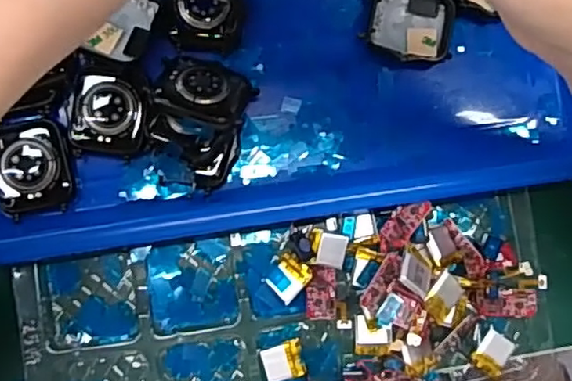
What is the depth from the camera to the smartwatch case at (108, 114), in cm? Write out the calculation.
Edges: (108, 73), (108, 155)
Real size parallel to the image plane ~ 3.9 cm
Size in pixels = 155 - 73 = 82 px
Focal length ~ 610 px
Depth = focal length * real size / size in pixels = 610 * 3.9 / 82 = 29.0 cm
